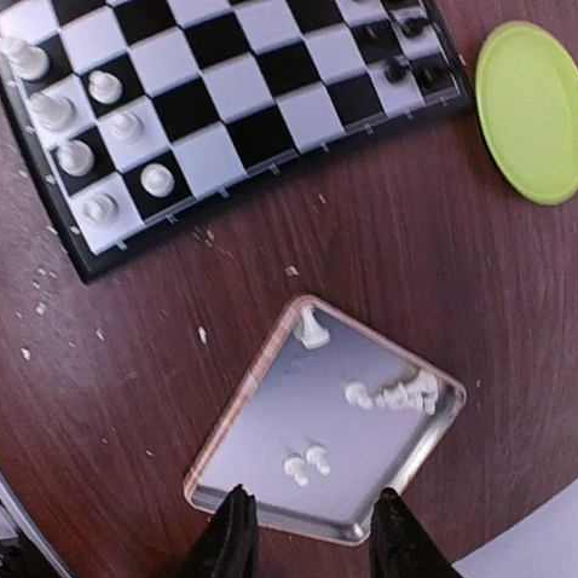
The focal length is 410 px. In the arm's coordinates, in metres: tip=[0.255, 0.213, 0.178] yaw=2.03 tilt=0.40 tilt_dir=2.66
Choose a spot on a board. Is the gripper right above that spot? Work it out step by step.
Board: pixel (241, 87)
Going straight down, the gripper lands at: (223, 330)
Error right in the image ≈ 0.011 m
Error up in the image ≈ 0.143 m
Image right, in the arm's axes = (cos(yaw), sin(yaw)) = (cos(2.03), sin(2.03)) = (-0.443, 0.896)
Image up, in the arm's axes = (-sin(yaw), cos(yaw)) = (-0.896, -0.443)
Move = error right × image right + error up × image up = 0.011 × (-0.443, 0.896) + 0.143 × (-0.896, -0.443) = (-0.133, -0.053) m
New position = tip + move = (0.255, 0.213) + (-0.133, -0.053) = (0.122, 0.160) m
Length of the move = √((-0.133)² + (-0.053)²) = 0.143 m
Lined up (within 0.02 m)? 0.143 ≥ 0.02, so no
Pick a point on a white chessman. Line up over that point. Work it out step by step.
White chessman: pixel (105, 90)
Going straight down, the gripper lands at: (223, 330)
Error right in the image ≈ -0.064 m
Error up in the image ≈ 0.142 m
Image right, in the arm's axes = (cos(yaw), sin(yaw)) = (cos(2.03), sin(2.03)) = (-0.443, 0.896)
Image up, in the arm's axes = (-sin(yaw), cos(yaw)) = (-0.896, -0.443)
Move = error right × image right + error up × image up = -0.064 × (-0.443, 0.896) + 0.142 × (-0.896, -0.443) = (-0.099, -0.120) m
New position = tip + move = (0.255, 0.213) + (-0.099, -0.120) = (0.156, 0.093) m
Length of the move = √((-0.099)² + (-0.120)²) = 0.156 m
Lined up already (within 0.02 m)? 0.156 ≥ 0.02, so no
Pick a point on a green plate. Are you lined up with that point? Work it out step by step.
Green plate: pixel (536, 115)
Going straight down, the gripper lands at: (223, 330)
Error right in the image ≈ 0.255 m
Error up in the image ≈ 0.156 m
Image right, in the arm's axes = (cos(yaw), sin(yaw)) = (cos(2.03), sin(2.03)) = (-0.443, 0.896)
Image up, in the arm's axes = (-sin(yaw), cos(yaw)) = (-0.896, -0.443)
Move = error right × image right + error up × image up = 0.255 × (-0.443, 0.896) + 0.156 × (-0.896, -0.443) = (-0.253, 0.159) m
New position = tip + move = (0.255, 0.213) + (-0.253, 0.159) = (0.002, 0.372) m
Length of the move = √((-0.253)² + 0.159²) = 0.299 m
Lined up (within 0.02 m)? 0.299 ≥ 0.02, so no
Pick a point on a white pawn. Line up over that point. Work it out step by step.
White pawn: pixel (74, 154)
Going straight down, the gripper lands at: (223, 330)
Error right in the image ≈ -0.081 m
Error up in the image ≈ 0.108 m
Image right, in the arm's axes = (cos(yaw), sin(yaw)) = (cos(2.03), sin(2.03)) = (-0.443, 0.896)
Image up, in the arm's axes = (-sin(yaw), cos(yaw)) = (-0.896, -0.443)
Move = error right × image right + error up × image up = -0.081 × (-0.443, 0.896) + 0.108 × (-0.896, -0.443) = (-0.061, -0.120) m
New position = tip + move = (0.255, 0.213) + (-0.061, -0.120) = (0.194, 0.093) m
Length of the move = √((-0.061)² + (-0.120)²) = 0.135 m
Lined up already (within 0.02 m)? 0.135 ≥ 0.02, so no
